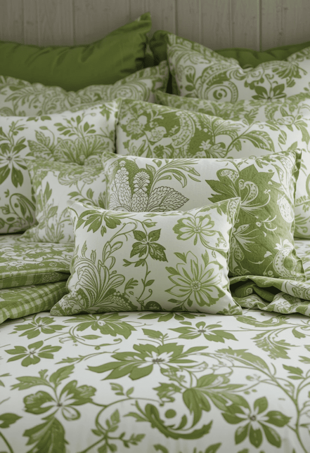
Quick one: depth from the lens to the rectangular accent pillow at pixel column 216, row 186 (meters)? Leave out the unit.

1.56

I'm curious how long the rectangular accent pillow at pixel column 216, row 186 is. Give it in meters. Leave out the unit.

0.50

